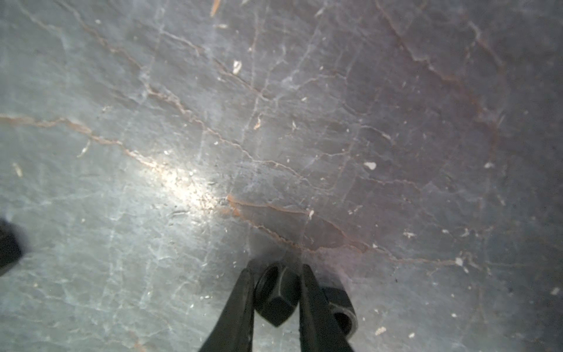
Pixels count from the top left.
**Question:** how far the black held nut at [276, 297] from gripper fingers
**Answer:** 0.014 m, roughly.

